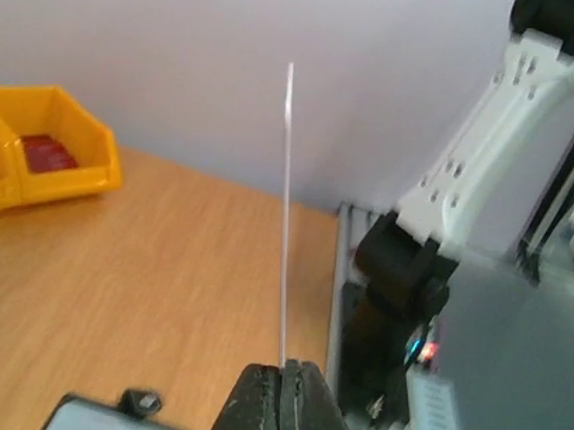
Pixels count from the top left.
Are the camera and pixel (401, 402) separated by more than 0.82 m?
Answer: No.
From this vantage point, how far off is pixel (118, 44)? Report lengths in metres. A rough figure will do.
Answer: About 0.76 m.
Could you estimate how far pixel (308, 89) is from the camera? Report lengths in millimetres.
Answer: About 765 mm.
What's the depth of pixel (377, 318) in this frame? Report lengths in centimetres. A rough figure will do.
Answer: About 53 cm.
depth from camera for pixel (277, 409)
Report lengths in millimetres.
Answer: About 80 mm.
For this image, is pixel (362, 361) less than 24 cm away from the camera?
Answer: No.
